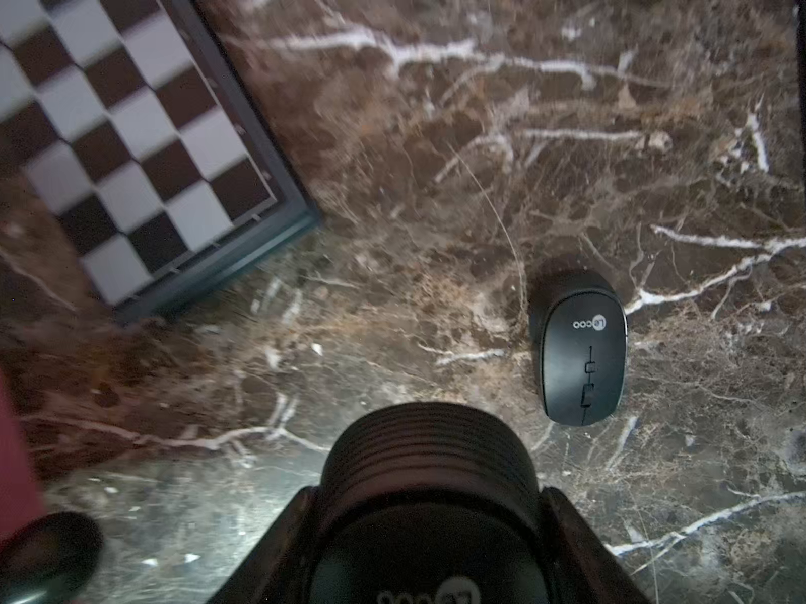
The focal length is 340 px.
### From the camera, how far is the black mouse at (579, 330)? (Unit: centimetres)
21.2cm

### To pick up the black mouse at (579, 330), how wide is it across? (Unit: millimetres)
58mm

